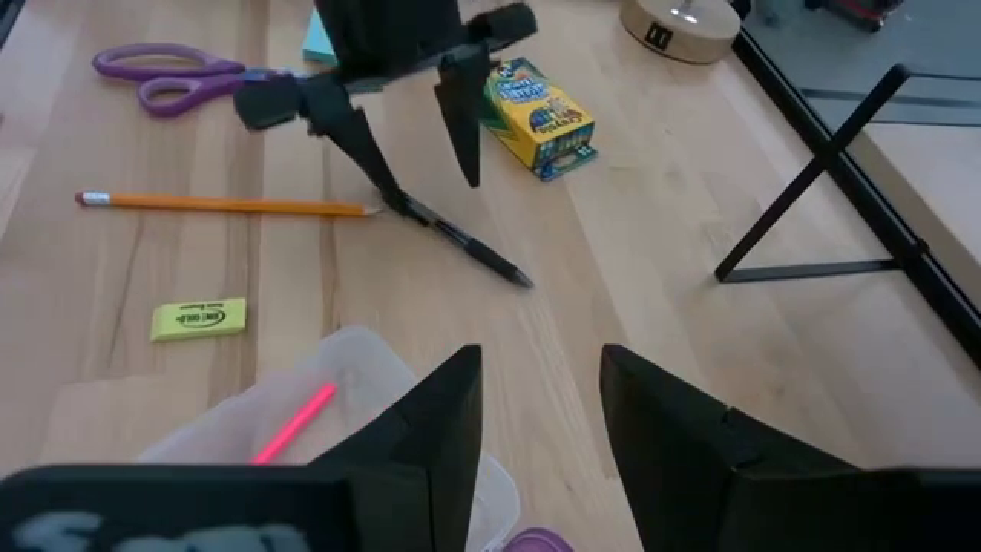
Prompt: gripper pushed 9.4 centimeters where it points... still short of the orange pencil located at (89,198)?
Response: yes

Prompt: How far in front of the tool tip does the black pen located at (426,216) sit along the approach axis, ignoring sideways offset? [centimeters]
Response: about 25.3 centimeters

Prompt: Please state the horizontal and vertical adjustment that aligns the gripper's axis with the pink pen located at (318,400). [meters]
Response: 0.106 meters left; 0.102 meters down

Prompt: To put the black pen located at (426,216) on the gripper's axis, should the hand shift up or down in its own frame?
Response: down

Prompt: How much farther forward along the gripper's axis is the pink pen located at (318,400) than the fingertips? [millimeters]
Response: about 134 millimeters

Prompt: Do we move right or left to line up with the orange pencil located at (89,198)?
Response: left

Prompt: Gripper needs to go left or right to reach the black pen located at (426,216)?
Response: left

